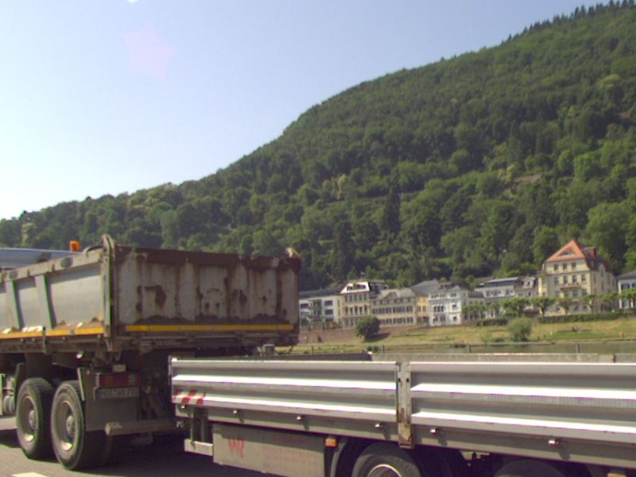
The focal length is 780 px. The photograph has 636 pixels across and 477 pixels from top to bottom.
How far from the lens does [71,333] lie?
953 centimetres

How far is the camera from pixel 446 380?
8.11 meters

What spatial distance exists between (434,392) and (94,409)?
18.4 feet

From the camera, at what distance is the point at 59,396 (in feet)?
31.9

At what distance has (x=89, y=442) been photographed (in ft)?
30.2

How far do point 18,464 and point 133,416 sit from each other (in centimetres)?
210

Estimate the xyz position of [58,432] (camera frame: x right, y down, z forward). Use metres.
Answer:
(-3.20, 2.35, 9.85)

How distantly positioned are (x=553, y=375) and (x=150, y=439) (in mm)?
5163

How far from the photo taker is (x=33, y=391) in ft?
34.7

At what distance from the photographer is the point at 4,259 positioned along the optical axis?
537 inches

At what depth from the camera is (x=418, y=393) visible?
502 cm

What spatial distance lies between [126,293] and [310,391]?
3557 mm

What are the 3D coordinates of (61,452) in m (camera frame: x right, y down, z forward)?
(-3.14, 2.57, 9.75)

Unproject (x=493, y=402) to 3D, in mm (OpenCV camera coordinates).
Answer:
(1033, 935, 4456)

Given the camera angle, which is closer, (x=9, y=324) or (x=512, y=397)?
(x=512, y=397)

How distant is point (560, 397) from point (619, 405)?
37 centimetres

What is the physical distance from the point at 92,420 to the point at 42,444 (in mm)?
1558

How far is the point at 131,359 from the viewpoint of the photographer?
30.8ft

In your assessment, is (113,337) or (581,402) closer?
(581,402)

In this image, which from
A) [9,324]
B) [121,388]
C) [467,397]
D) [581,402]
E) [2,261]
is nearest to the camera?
[581,402]

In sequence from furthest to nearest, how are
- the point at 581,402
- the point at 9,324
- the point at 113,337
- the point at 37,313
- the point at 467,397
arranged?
1. the point at 9,324
2. the point at 37,313
3. the point at 113,337
4. the point at 467,397
5. the point at 581,402

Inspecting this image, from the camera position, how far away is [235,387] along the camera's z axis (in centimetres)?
665

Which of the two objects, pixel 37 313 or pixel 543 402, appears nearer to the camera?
pixel 543 402
